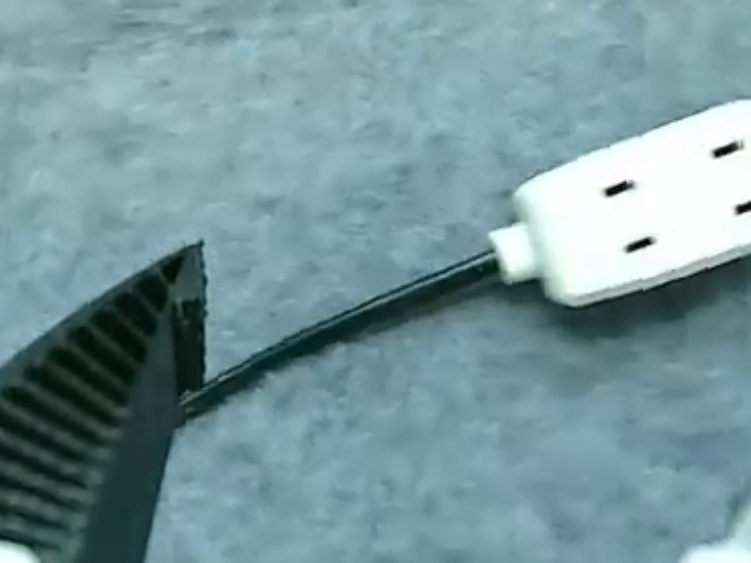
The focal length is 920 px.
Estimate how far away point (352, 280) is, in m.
0.210
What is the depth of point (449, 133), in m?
0.210
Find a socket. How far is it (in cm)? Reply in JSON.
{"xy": [660, 205], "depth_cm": 18.3}
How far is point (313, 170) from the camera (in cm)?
21.5
